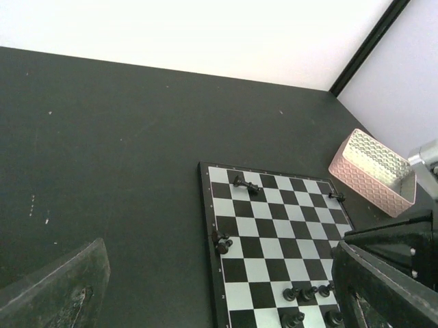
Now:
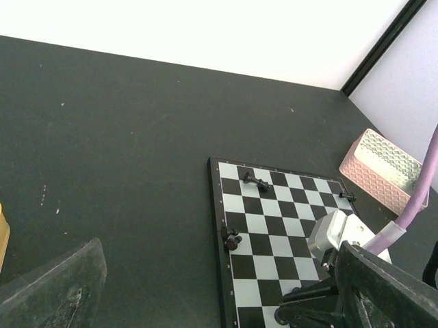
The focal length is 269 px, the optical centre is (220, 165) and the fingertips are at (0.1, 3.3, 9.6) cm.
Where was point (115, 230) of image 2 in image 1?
[106, 238]
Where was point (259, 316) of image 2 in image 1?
[251, 318]
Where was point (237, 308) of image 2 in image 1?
[228, 312]
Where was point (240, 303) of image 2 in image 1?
[232, 306]
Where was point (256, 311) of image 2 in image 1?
[248, 314]
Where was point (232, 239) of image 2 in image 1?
[223, 243]
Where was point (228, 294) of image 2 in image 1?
[220, 298]
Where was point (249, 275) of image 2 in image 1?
[240, 278]
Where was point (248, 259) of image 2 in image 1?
[239, 262]
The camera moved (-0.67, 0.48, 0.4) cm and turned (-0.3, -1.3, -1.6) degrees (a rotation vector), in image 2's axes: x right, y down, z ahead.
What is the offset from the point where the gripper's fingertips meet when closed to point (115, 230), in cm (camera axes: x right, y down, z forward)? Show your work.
Same point in image 1: (106, 238)
Lens distortion: small
Without the rotation = (106, 238) rotated by (0.3, 1.3, 1.6) degrees = (111, 233)
Shift in x = 111 - 115 = -4 px, too small to triangulate
Depth: about 32.8 cm
Right of the camera = (x - centre x) * depth / focal length = (115 - 220) * 32.8 / 269 = -12.8 cm
Down from the camera = (y - centre y) * depth / focal length = (230 - 165) * 32.8 / 269 = 7.9 cm
From the fingertips = (right, down, depth) - fingertips = (-12.8, 7.9, 32.8) - (0.1, 3.3, 9.6) = (-12.9, 4.6, 23.2) cm
Between the fingers? no
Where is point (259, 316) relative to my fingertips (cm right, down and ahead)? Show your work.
Same point in image 1: (251, 318)
Lens distortion: small
Without the rotation = (251, 318) rotated by (0.3, 1.3, 1.6) degrees = (253, 317)
Shift in x = 253 - 259 = -6 px, too small to triangulate
Depth: about 30.3 cm
Right of the camera = (x - centre x) * depth / focal length = (259 - 220) * 30.3 / 269 = 4.4 cm
Down from the camera = (y - centre y) * depth / focal length = (316 - 165) * 30.3 / 269 = 17.0 cm
From the fingertips = (right, down, depth) - fingertips = (4.4, 17.0, 30.3) - (0.1, 3.3, 9.6) = (4.3, 13.7, 20.7) cm
Between the fingers? no
